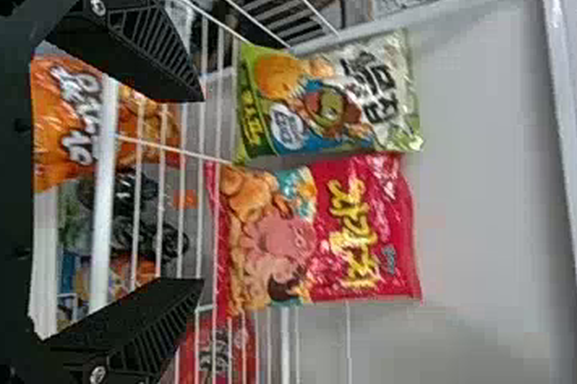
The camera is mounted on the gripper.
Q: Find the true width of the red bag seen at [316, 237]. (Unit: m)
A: ~0.151 metres
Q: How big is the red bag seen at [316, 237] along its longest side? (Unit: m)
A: ~0.220 metres
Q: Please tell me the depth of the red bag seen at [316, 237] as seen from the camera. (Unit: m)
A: ~0.382 metres
